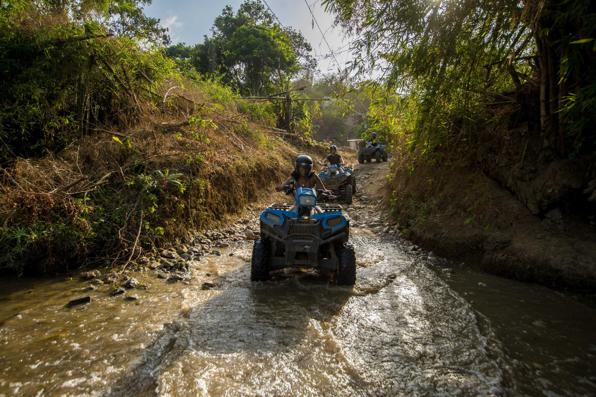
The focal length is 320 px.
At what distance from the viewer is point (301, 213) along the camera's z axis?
440cm

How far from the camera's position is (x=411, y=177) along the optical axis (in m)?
8.02

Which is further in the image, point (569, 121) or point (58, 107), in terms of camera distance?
point (58, 107)

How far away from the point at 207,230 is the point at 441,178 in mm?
5104

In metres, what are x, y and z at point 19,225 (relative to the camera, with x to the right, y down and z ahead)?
(-3.71, 0.36, 4.20)

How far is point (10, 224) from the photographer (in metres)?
4.20

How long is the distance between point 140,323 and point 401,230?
5805 millimetres

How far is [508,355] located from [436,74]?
13.5ft

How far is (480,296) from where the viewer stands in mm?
4070

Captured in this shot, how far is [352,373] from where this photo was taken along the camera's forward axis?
103 inches

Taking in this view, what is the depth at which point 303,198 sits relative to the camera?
4332 mm

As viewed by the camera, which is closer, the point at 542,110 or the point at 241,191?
the point at 542,110

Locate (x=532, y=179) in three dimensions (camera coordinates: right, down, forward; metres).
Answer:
(3.73, -0.30, 5.01)

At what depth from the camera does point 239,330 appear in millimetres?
3264

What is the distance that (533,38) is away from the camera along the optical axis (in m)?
4.95

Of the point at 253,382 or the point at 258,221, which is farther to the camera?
the point at 258,221

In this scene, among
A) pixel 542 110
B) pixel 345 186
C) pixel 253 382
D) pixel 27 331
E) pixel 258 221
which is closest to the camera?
pixel 253 382

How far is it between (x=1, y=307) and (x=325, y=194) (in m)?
4.18

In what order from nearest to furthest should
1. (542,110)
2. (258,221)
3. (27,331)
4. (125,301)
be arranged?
(27,331) → (125,301) → (542,110) → (258,221)

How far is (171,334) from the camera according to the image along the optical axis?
10.3 feet

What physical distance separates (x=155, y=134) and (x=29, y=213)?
9.77 feet

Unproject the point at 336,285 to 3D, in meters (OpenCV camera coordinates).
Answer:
(0.55, 1.23, 4.46)

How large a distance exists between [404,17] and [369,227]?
479cm
